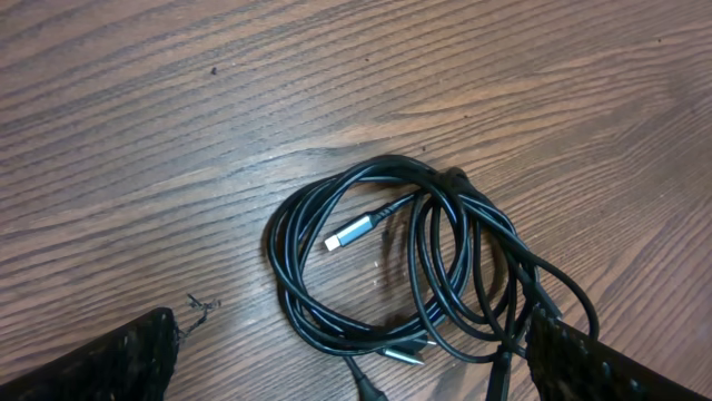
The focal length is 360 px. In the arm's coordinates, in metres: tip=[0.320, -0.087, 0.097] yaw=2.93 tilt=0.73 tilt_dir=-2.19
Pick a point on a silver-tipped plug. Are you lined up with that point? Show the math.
Silver-tipped plug: pixel (354, 232)
Going straight down, the gripper lands at: (290, 302)
Error right in the picture: about 0.032 m
Error up in the picture: about 0.038 m
Picture right, in the arm's axes = (cos(yaw), sin(yaw)) = (cos(2.93), sin(2.93)) = (-0.978, 0.210)
Picture up, in the arm's axes = (-sin(yaw), cos(yaw)) = (-0.210, -0.978)
Move = error right * picture right + error up * picture up = 0.032 * (-0.978, 0.210) + 0.038 * (-0.210, -0.978) = (-0.039, -0.030) m
New position = tip + move = (0.320, -0.087) + (-0.039, -0.030) = (0.281, -0.117) m
Length of the move = sqrt((-0.039)^2 + (-0.030)^2) = 0.049 m
Lined up (within 0.02 m)? 0.049 >= 0.02, so no
